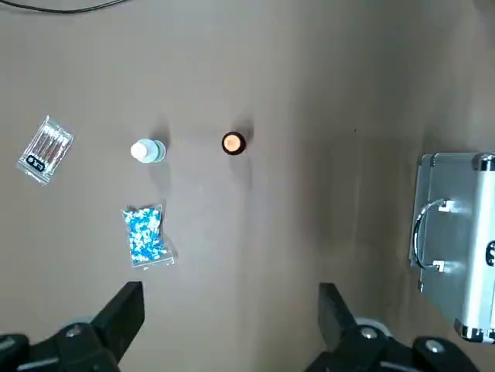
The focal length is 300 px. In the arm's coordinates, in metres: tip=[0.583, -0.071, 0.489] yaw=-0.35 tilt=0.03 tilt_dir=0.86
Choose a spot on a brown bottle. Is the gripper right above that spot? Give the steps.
Brown bottle: pixel (232, 143)
Going straight down, the gripper lands at: (246, 192)
Gap right in the image ≈ -0.023 m
Gap up in the image ≈ 0.097 m
Image right, in the arm's axes = (cos(yaw), sin(yaw)) = (cos(-0.35), sin(-0.35)) = (0.939, -0.343)
Image up, in the arm's axes = (-sin(yaw), cos(yaw)) = (0.343, 0.939)
Move = gap right · image right + gap up · image up = -0.023 · (0.939, -0.343) + 0.097 · (0.343, 0.939) = (0.012, 0.099) m
New position = tip + move = (0.583, -0.071) + (0.012, 0.099) = (0.595, 0.028) m
Distance to move = √(0.012² + 0.099²) = 0.100 m
Lined up (within 0.02 m)? 0.100 ≥ 0.02, so no
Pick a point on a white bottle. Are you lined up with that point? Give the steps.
White bottle: pixel (146, 149)
Going straight down, the gripper lands at: (246, 192)
Gap right in the image ≈ -0.180 m
Gap up in the image ≈ 0.088 m
Image right, in the arm's axes = (cos(yaw), sin(yaw)) = (cos(-0.35), sin(-0.35)) = (0.939, -0.343)
Image up, in the arm's axes = (-sin(yaw), cos(yaw)) = (0.343, 0.939)
Move = gap right · image right + gap up · image up = -0.180 · (0.939, -0.343) + 0.088 · (0.343, 0.939) = (-0.139, 0.144) m
New position = tip + move = (0.583, -0.071) + (-0.139, 0.144) = (0.444, 0.073) m
Distance to move = √((-0.139)² + 0.144²) = 0.200 m
Lined up (within 0.02 m)? 0.200 ≥ 0.02, so no
